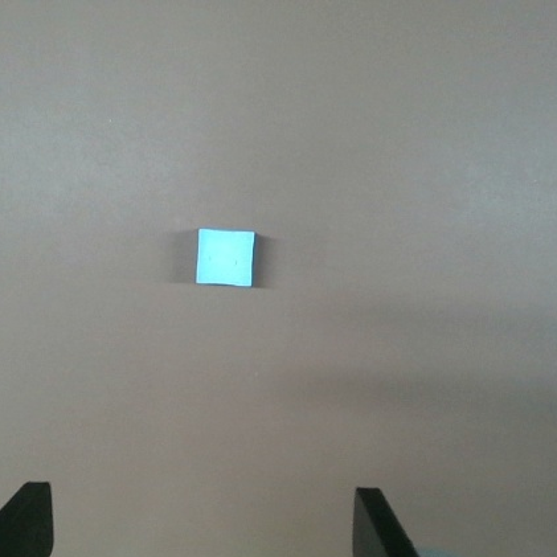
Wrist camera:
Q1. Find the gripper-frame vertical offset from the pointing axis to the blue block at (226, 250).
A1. 4.2 in up.

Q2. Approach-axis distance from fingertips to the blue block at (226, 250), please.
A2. Approx. 16.1 in.

